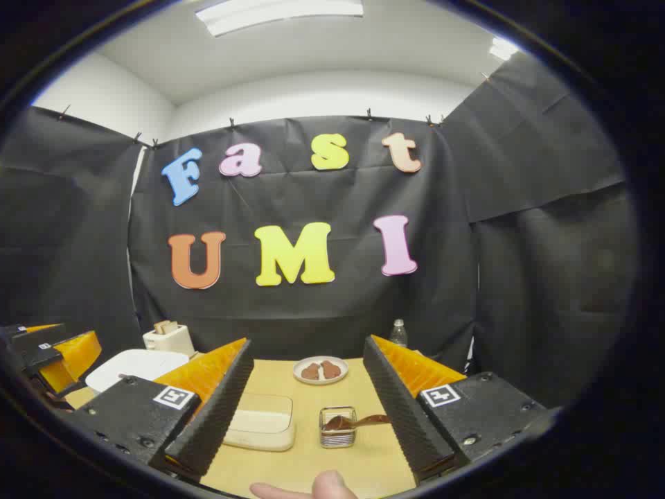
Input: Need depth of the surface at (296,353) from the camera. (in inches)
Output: Around 36.2 in
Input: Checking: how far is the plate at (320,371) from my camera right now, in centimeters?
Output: Around 71.4 cm
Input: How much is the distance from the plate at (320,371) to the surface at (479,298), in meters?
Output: Around 0.865 m
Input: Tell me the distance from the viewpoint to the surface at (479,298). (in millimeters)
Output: Around 936 mm
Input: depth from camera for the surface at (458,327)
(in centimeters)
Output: Around 96.0 cm
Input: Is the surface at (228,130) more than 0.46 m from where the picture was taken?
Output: Yes
